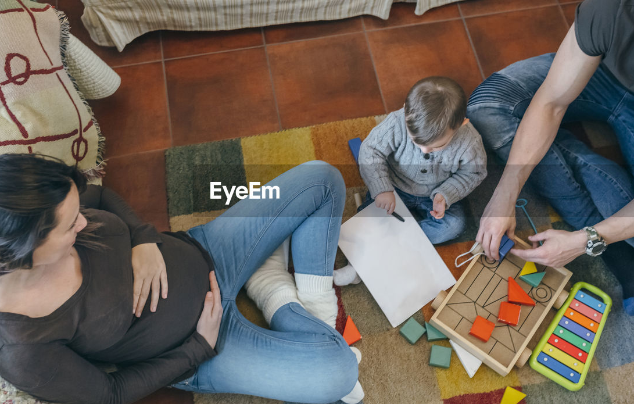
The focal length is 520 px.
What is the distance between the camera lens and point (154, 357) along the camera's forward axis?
1.20 meters

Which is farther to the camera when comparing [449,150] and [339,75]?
[339,75]

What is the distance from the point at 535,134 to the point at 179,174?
1.06 meters

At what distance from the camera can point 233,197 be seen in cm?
166

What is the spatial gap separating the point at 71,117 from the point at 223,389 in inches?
32.0

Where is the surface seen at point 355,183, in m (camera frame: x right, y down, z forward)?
(0.12, -0.06, 1.69)

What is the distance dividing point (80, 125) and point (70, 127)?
5 centimetres

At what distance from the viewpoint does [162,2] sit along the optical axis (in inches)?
66.6

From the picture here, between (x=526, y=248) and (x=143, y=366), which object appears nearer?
(x=143, y=366)

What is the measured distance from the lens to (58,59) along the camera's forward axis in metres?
1.38

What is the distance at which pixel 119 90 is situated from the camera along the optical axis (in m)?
1.78

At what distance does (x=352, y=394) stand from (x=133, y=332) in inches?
23.8

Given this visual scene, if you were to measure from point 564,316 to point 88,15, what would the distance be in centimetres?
174

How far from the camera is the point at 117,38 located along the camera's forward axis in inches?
69.3

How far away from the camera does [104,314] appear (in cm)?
105

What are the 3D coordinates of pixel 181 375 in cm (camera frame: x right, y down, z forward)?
(-32, 40, 122)

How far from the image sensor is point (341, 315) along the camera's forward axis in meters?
1.53

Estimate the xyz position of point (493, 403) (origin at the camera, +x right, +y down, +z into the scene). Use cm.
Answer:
(48, 55, 146)

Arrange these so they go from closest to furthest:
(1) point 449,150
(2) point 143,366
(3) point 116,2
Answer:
1. (2) point 143,366
2. (1) point 449,150
3. (3) point 116,2

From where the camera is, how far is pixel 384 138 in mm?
1425

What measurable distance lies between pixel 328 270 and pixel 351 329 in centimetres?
21

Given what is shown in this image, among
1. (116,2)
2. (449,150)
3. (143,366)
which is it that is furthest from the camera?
(116,2)

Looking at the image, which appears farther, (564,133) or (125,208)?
(564,133)
